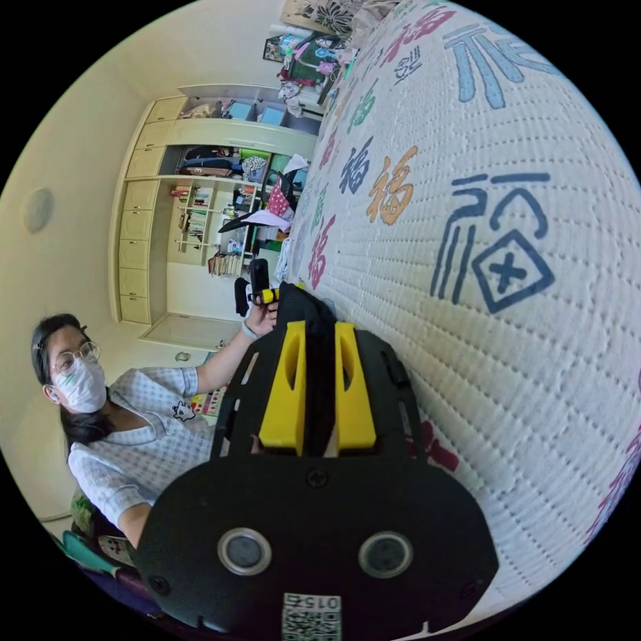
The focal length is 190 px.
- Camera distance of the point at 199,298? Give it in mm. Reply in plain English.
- From the lens, the point at 199,298 is about 2541 mm away.
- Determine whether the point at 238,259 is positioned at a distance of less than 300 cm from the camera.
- yes
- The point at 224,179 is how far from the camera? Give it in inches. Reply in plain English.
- The camera is separated from the point at 224,179 by 65.3 in.
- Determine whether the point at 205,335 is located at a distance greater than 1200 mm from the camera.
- yes
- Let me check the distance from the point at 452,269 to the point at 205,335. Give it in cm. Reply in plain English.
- The estimated distance from the point at 205,335 to the point at 452,269 is 272.4 cm.
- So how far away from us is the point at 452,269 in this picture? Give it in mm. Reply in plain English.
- Measured from the camera, the point at 452,269 is 67 mm away.
